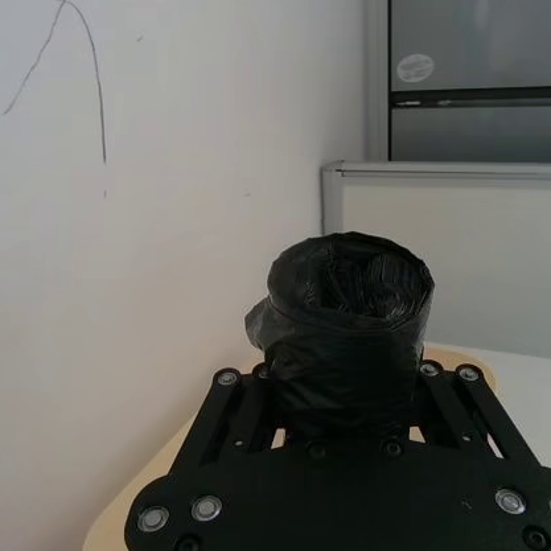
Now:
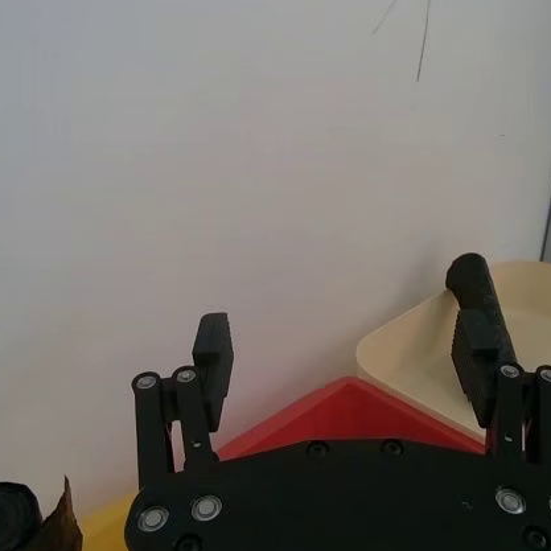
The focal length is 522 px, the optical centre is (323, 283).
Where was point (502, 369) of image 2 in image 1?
on the gripper
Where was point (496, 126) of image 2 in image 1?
[236, 186]
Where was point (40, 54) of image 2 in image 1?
out of view
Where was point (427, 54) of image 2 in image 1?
[113, 124]
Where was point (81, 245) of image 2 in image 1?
out of view
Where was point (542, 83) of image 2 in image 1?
[283, 130]
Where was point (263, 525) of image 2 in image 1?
on the gripper
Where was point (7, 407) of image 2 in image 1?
out of view
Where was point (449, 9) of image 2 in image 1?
[134, 65]
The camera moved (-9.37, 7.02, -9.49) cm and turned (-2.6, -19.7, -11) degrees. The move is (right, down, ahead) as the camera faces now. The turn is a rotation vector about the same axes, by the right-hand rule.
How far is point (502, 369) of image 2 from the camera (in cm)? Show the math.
Match in image 1: it moves with the camera, so can't triangulate
Depth ≈ 15.6 cm
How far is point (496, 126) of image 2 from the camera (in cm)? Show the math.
Match in image 1: (236, 186)
Lens distortion: small
Corrected for the turn = (236, 186) rotated by (2.6, 19.7, 11) degrees = (439, 163)
Parallax in x = 439 - 496 = -57 px
Pixels from centre = 439 - 323 = 116 px
Depth = (focal length · move right - pixels from centre · move ahead) / parallax = (522 · (-9.37) - 116 · (-9.49)) / (-57) = (-4891.14 - (-1100.84)) / (-57) = -3790.3 / (-57) = 66.5 cm
